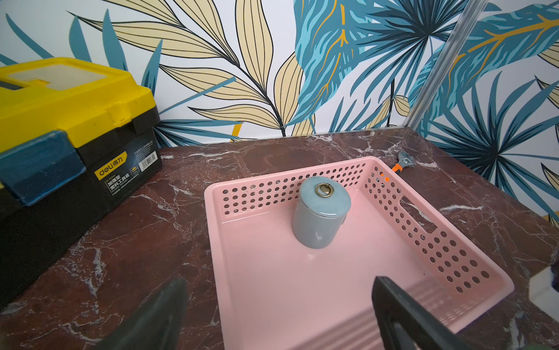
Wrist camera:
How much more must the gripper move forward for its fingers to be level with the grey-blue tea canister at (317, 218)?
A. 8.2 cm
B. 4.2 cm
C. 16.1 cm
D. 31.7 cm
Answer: C
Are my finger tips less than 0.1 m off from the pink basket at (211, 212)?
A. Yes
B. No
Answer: B
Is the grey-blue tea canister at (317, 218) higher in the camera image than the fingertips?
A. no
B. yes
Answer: B
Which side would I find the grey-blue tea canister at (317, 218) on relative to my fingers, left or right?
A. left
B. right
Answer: B
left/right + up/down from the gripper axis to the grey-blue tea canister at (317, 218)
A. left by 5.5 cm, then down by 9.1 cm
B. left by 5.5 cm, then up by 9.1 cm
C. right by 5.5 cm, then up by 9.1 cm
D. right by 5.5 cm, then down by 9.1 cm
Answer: D
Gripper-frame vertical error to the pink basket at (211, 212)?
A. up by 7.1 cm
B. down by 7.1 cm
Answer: B
